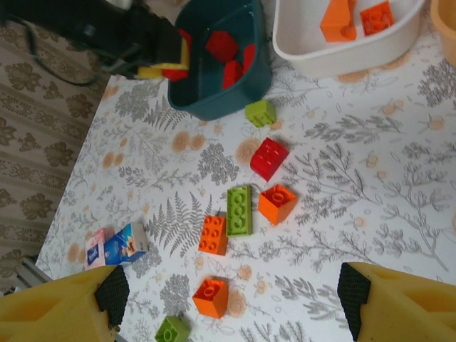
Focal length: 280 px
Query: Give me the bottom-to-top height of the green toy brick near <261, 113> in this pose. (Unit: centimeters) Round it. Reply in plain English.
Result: Its top is 3 cm up.
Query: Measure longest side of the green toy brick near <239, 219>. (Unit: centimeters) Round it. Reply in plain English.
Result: 6 cm end to end.
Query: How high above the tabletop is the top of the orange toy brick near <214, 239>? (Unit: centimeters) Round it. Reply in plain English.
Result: It reaches 2 cm.
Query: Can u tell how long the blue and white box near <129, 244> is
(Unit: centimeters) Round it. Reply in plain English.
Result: It's about 8 cm long.
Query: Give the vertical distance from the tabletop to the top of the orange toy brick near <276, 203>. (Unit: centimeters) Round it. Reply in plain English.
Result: Its top is 3 cm up.
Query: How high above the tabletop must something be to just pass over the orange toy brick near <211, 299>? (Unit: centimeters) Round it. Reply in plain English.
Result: It reaches 3 cm.
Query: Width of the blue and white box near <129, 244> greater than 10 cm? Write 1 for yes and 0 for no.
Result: 0
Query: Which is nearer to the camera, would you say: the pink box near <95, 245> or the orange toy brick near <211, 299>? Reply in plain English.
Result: The orange toy brick, I think.
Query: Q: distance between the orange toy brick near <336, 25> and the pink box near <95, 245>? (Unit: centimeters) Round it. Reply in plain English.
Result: The distance is about 50 cm.
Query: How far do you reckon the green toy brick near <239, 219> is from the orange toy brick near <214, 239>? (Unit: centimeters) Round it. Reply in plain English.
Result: Looks like 4 cm.
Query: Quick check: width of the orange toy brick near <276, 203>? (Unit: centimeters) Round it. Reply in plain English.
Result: I'd say 4 cm.
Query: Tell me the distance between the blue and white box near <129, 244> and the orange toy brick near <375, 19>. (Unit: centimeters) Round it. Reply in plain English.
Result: Around 46 cm, point to point.
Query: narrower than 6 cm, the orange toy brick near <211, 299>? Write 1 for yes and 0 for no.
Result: 1
